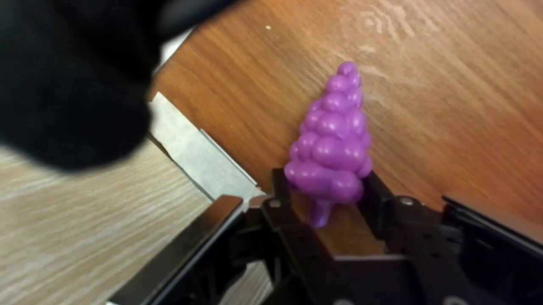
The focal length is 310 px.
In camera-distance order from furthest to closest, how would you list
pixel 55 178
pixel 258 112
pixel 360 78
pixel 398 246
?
pixel 258 112 > pixel 360 78 > pixel 55 178 > pixel 398 246

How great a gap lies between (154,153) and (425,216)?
161 mm

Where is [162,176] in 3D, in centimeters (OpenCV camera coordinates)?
(-6.7, 1.4, 19.2)

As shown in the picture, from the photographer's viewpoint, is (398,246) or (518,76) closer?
(398,246)

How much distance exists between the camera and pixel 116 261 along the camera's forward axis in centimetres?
13.5

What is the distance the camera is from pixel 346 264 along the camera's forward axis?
92 mm

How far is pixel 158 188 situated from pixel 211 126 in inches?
2.01

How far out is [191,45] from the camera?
8.01 inches

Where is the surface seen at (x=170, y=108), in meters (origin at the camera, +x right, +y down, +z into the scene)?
(-0.067, -0.030, 0.205)

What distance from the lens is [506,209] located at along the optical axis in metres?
0.177

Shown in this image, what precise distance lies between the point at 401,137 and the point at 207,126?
0.121 meters

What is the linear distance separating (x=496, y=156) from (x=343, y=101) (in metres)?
0.098

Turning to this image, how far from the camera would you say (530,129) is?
174 mm

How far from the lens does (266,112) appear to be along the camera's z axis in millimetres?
197

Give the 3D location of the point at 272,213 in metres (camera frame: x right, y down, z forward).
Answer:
(0.000, 0.023, 0.119)

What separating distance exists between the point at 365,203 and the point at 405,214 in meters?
0.041

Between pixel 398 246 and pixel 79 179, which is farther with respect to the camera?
pixel 79 179

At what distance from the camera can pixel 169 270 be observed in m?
0.089

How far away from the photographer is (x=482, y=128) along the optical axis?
0.583ft

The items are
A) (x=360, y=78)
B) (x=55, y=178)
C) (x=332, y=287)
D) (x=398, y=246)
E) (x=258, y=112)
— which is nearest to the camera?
(x=332, y=287)

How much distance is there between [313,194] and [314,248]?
5.9 centimetres

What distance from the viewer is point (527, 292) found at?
95 mm

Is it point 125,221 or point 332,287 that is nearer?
point 332,287
